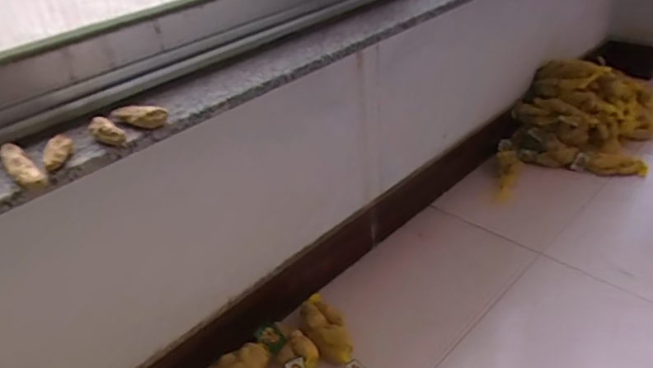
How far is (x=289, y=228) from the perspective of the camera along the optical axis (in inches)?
43.93

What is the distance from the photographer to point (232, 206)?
106.2 cm

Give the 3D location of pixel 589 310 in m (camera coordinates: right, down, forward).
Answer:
(0.516, 0.248, 0.997)

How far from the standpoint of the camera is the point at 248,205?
1.072 meters

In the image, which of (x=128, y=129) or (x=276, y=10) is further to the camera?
(x=276, y=10)

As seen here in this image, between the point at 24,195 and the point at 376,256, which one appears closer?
the point at 24,195

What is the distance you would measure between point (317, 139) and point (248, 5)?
364 millimetres

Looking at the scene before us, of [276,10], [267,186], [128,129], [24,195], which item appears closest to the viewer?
[24,195]

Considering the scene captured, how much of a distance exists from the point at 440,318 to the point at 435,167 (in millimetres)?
346

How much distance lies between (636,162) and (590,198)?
0.554 ft

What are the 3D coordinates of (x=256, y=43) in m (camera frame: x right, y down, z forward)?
(-0.101, -0.204, 0.737)

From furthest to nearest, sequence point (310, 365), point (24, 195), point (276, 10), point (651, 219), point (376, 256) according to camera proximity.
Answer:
1. point (651, 219)
2. point (376, 256)
3. point (310, 365)
4. point (276, 10)
5. point (24, 195)

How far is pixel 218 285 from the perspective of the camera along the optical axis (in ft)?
3.617

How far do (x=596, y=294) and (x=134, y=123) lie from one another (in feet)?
3.031

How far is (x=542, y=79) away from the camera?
1218mm

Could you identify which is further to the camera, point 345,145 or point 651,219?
point 651,219

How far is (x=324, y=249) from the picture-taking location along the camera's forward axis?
3.697 ft

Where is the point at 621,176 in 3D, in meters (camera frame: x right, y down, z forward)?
(0.739, -0.018, 1.277)

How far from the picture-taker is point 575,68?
1.170m

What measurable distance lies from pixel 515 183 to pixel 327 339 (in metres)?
0.654

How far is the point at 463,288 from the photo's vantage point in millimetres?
1172

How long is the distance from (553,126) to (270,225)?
75.9cm

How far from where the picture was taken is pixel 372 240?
1231mm
